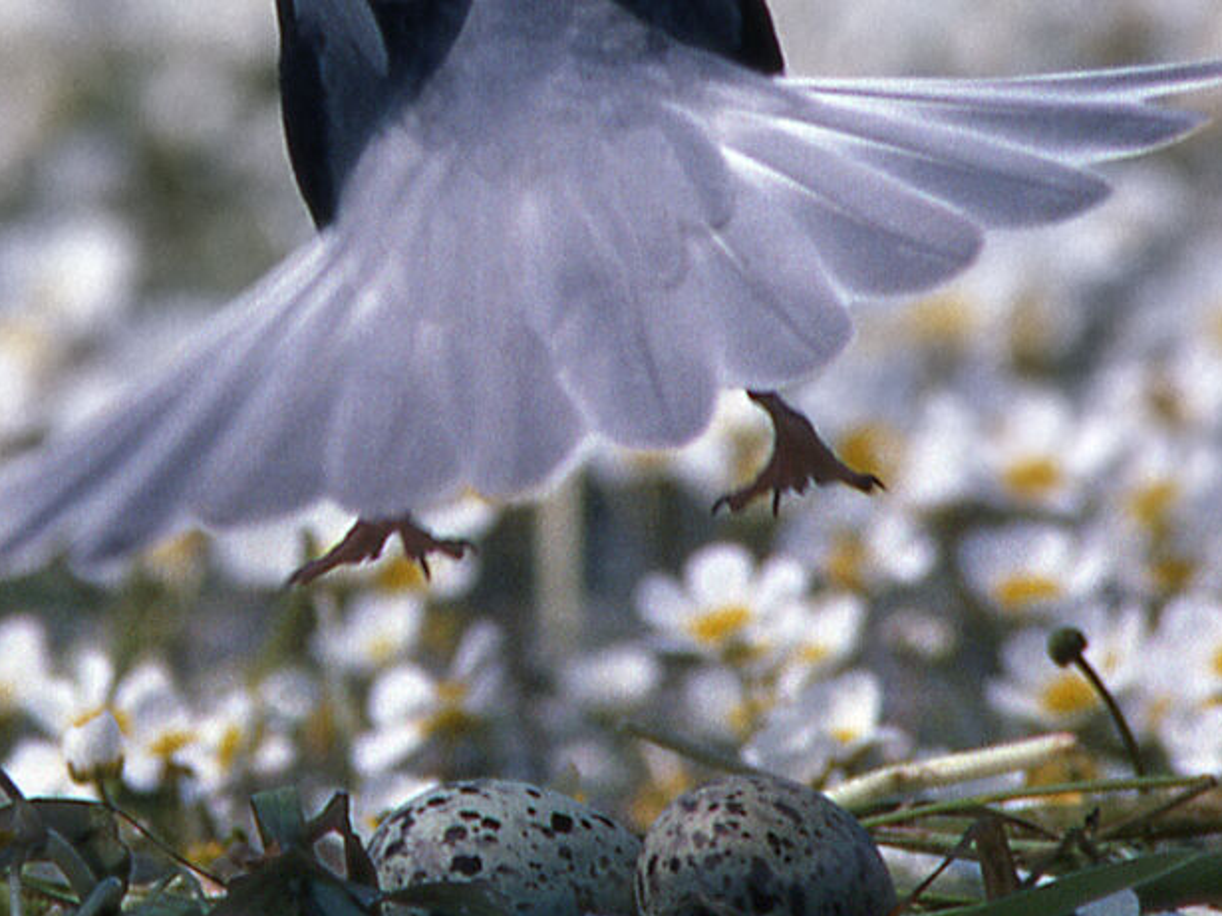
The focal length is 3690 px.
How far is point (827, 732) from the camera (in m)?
0.546
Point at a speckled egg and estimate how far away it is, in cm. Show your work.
Pixel: (505, 857)
Endpoints: (366, 847), (634, 867)
Span in the image = sqrt((634 - 366)^2 + (867 - 847)^2) = 269 px
Physical span: about 3.4 cm
Depth = focal length * physical span / span in the image = 3690 * 3.4 / 269 = 46.6 cm
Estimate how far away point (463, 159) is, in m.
0.495
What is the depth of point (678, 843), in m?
0.456
